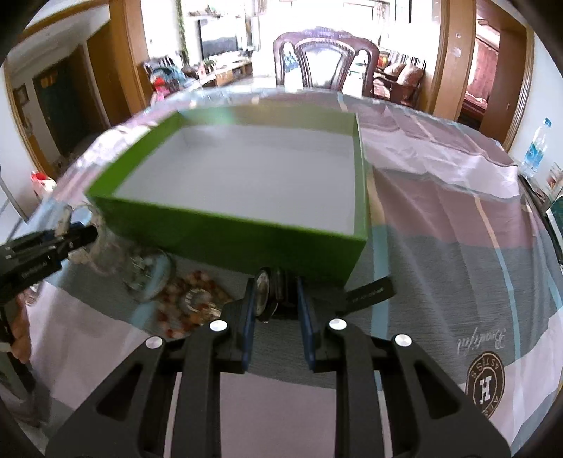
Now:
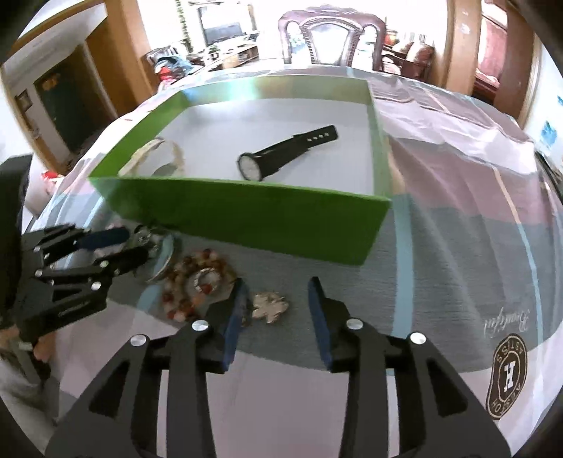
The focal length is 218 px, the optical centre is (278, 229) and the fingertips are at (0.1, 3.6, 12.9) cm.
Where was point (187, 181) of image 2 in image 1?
[183, 210]
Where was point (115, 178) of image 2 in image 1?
[111, 197]
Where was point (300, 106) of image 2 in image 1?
[291, 135]
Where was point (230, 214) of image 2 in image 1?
[224, 239]
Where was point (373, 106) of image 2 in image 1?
[360, 141]
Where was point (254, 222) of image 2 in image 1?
[245, 248]
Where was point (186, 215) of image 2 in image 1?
[179, 239]
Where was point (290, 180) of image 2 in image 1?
[278, 210]
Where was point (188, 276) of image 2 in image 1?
[181, 295]
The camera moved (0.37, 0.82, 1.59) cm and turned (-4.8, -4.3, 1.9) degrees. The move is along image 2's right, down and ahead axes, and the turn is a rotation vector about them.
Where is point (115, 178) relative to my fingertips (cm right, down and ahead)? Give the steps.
Same point in image 1: (111, 197)
Lens distortion: too large to triangulate
Depth ≈ 14.1 cm
Right of the camera ≈ -13.7 cm
Down from the camera ≈ -4.3 cm
Offset = (right, down, depth) - fingertips = (-13.7, -4.3, 14.1) - (0.1, 3.6, 12.9) = (-13.8, -7.9, 1.2) cm
Between the fingers? no
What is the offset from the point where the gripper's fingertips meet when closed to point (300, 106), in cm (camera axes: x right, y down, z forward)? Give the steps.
Same point in image 1: (291, 135)
Lens distortion: too large to triangulate
Depth ≈ 25.2 cm
Right of the camera ≈ 2.8 cm
Down from the camera ≈ -16.1 cm
Offset = (right, down, depth) - fingertips = (2.8, -16.1, 25.2) - (0.1, 3.6, 12.9) = (2.7, -19.7, 12.3) cm
Between the fingers? no
